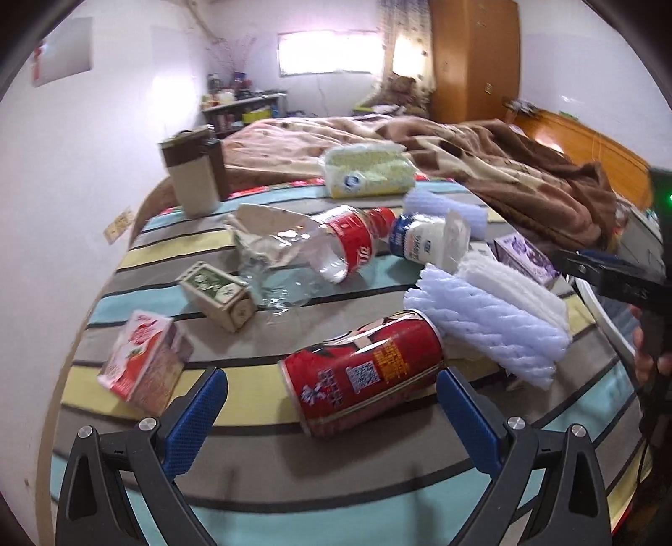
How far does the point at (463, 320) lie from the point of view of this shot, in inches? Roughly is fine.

~5 inches

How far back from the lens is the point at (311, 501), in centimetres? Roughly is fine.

~11 centimetres

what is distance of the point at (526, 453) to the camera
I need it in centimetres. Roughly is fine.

~5 centimetres

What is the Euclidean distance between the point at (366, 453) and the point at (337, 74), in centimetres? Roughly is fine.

~281 centimetres

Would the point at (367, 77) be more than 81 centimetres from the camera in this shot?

yes

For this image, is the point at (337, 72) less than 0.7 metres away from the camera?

no

